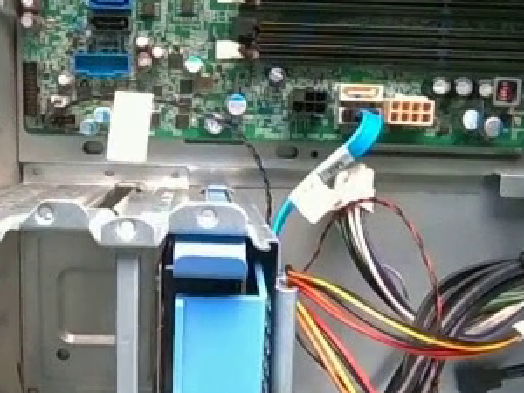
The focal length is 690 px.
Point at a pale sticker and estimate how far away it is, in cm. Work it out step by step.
Position in the image: (128, 131)
Opposite edges: (125, 161), (133, 91)
Size in pixels = √((133 − 125)² + (161 − 91)²) = 70 px
Real size ≈ 2.4 cm
Depth = focal length × real size / size in pixels = 690 × 2.4 / 70 = 23.7 cm
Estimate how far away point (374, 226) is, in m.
0.31
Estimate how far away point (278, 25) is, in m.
0.28
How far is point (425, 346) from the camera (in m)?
0.25
